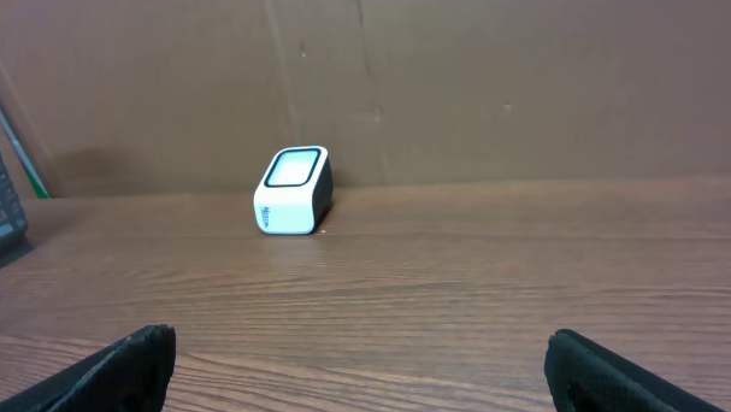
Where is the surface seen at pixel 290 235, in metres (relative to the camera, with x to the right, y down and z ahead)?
(-0.104, 0.041, 0.544)

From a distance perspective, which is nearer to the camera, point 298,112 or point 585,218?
point 585,218

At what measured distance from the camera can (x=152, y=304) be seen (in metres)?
0.45

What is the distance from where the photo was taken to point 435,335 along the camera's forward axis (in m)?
0.34

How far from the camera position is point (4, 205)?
58.0cm

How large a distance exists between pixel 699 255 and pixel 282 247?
457 mm

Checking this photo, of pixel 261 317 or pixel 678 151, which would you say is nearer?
pixel 261 317

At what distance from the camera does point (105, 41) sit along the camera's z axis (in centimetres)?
66.9

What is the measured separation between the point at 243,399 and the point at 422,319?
0.17m

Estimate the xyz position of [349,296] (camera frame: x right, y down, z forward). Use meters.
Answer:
(-0.016, 0.094, 0.404)

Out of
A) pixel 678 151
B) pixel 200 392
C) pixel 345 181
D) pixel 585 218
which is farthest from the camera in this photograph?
pixel 345 181

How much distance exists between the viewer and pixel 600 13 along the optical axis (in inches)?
18.81

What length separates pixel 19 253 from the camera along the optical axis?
2.017 ft

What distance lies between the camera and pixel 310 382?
0.32m

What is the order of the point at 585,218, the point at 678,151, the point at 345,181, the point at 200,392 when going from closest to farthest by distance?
1. the point at 200,392
2. the point at 585,218
3. the point at 678,151
4. the point at 345,181

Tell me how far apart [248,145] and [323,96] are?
17.1 cm

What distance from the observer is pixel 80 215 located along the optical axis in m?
0.75

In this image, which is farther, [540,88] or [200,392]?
[540,88]

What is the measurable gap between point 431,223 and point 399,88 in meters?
0.21

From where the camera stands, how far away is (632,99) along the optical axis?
1.673ft

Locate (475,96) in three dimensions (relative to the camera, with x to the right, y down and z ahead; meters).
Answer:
(0.156, -0.156, 0.558)

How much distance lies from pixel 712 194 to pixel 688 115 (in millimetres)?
106

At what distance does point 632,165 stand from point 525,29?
0.24 m
